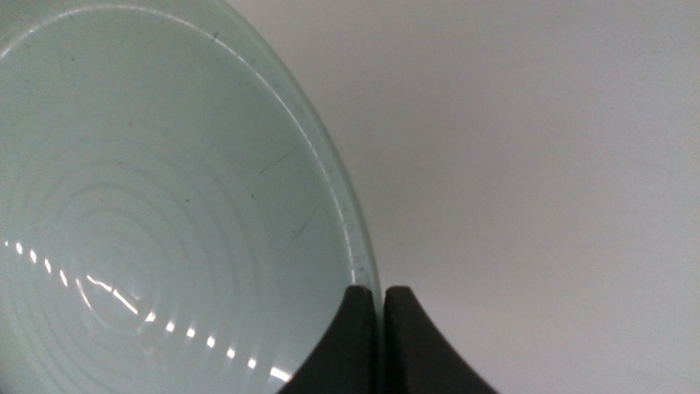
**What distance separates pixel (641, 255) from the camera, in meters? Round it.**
0.20

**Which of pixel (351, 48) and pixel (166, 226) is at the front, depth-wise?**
pixel (166, 226)

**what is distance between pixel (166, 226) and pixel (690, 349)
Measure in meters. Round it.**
0.20

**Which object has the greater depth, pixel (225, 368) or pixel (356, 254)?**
pixel (356, 254)

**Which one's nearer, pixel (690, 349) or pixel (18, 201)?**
pixel (18, 201)

